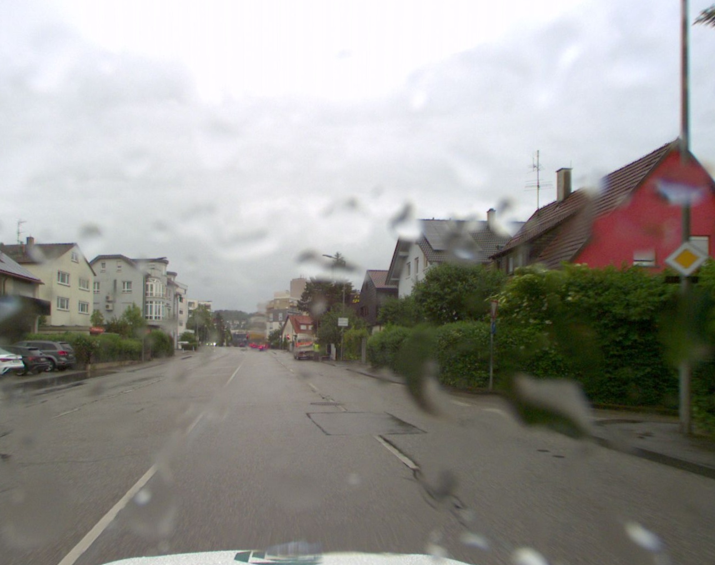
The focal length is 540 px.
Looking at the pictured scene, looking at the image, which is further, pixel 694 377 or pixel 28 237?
pixel 28 237

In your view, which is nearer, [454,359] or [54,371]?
[454,359]

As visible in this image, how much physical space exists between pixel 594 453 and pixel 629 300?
11.7 meters

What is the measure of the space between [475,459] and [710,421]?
4807mm

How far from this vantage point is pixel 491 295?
21.2m

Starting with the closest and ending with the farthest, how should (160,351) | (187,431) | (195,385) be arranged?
(187,431) < (195,385) < (160,351)

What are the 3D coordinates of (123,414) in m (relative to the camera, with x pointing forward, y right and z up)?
(11.31, -5.33, -2.92)

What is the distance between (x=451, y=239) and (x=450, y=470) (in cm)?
3441

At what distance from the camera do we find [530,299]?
20.0m

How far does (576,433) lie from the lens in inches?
363

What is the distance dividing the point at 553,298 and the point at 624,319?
211 centimetres

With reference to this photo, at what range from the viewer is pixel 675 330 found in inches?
718

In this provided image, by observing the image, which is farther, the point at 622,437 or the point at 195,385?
the point at 195,385

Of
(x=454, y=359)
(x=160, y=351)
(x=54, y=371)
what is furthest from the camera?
(x=160, y=351)

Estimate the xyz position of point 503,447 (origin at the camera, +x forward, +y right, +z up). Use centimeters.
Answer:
(813, 207, -241)

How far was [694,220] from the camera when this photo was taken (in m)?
24.6

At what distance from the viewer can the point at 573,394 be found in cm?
1887

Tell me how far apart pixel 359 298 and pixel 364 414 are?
58.0 metres

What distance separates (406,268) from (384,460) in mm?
39336

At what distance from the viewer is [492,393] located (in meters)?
18.9

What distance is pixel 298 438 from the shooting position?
28.4 ft

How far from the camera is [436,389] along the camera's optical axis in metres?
19.0

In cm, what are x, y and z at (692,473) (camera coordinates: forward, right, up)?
(670, 377, -220)
